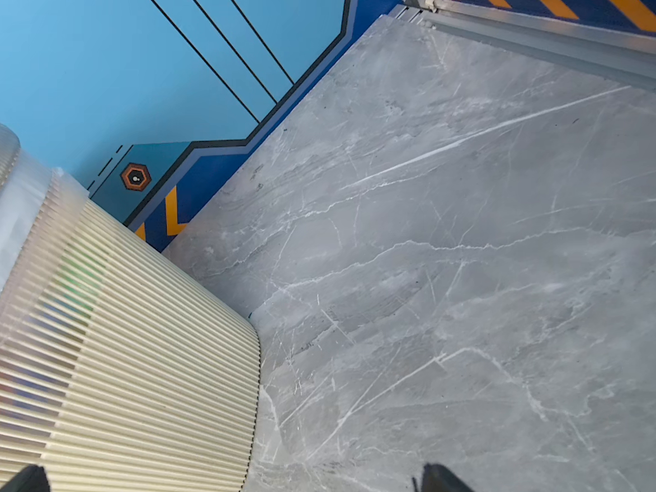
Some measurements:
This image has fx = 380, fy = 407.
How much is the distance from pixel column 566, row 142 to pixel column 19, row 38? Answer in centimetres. ~56.3 cm
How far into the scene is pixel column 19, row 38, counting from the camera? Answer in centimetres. ~38.4 cm
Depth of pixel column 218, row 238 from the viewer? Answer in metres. ~0.535 m
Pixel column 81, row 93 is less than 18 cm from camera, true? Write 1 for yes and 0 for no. 0
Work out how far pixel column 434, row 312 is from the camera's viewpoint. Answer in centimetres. ~32.9 cm
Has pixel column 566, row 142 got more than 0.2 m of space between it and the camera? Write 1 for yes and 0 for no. 1
